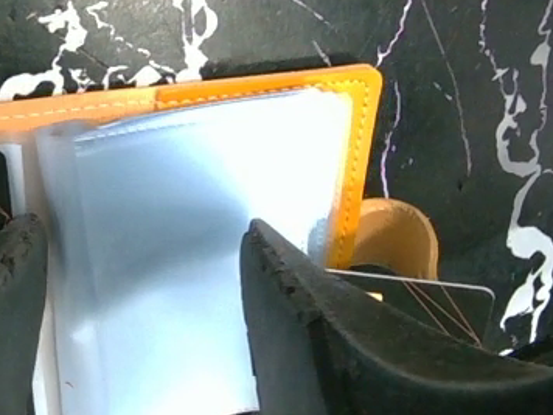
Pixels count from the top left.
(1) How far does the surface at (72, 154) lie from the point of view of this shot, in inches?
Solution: Around 5 inches
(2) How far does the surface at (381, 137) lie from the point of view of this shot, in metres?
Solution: Around 0.19 metres
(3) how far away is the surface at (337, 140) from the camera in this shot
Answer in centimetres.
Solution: Around 16 centimetres
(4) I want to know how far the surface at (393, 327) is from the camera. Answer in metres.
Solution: Around 0.09 metres
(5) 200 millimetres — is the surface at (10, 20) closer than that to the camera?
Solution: Yes
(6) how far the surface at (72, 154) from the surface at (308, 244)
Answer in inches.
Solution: Around 3 inches
